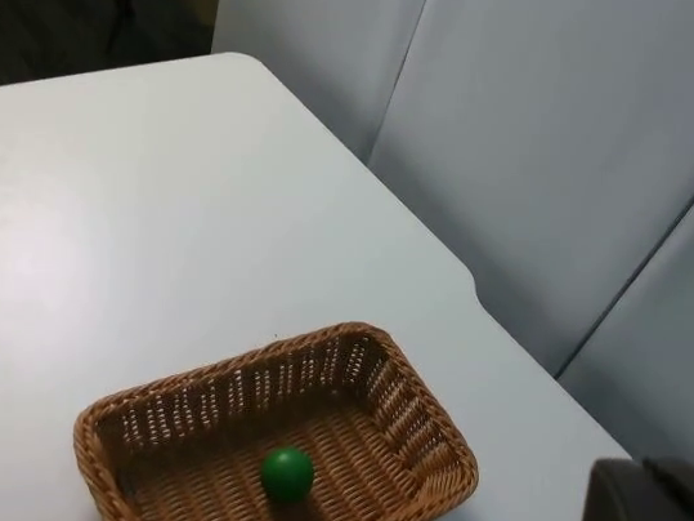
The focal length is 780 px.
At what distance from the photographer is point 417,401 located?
27.37 inches

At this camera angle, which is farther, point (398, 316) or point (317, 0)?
point (317, 0)

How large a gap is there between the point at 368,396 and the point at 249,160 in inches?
14.21

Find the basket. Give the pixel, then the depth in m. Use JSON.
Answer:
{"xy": [442, 432], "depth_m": 0.674}

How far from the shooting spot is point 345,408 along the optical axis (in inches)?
28.96

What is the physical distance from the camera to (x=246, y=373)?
0.672m

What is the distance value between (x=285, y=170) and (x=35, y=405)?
432mm

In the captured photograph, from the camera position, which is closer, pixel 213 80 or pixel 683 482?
pixel 683 482

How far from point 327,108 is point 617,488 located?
3.613 feet

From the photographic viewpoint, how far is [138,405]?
24.39 inches

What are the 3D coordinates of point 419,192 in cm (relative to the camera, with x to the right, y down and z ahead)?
(9.7, -9.1, 106.0)

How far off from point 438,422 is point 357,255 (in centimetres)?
27.2

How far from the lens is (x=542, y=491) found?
0.740 m

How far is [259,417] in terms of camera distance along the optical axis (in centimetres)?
70.1

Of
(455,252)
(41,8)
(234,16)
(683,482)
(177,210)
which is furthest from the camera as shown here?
(41,8)

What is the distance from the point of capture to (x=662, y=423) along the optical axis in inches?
33.13

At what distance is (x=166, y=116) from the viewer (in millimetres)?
974

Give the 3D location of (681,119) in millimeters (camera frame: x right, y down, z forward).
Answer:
(314, -132, 753)
